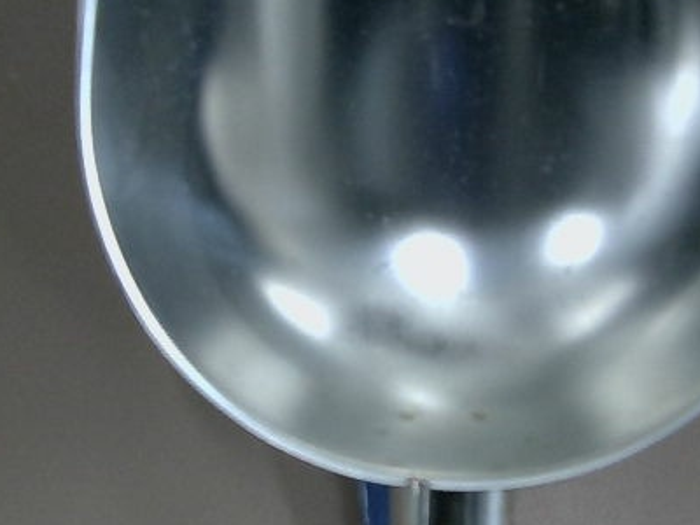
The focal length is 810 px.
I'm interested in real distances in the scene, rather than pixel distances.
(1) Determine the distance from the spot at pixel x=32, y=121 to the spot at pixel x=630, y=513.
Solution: Roughly 143 mm in a straight line.
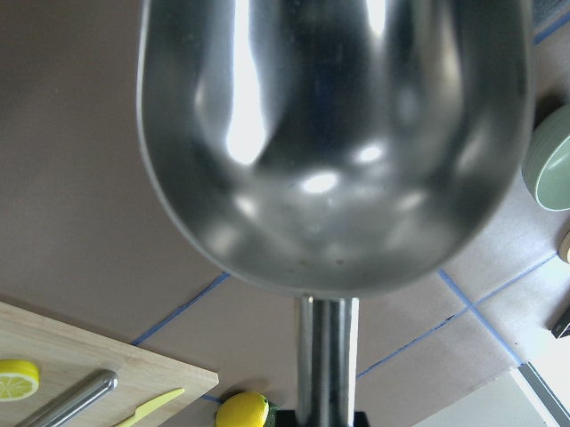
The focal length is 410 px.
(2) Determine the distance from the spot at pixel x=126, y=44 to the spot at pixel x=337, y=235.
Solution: Roughly 241 mm in a straight line.
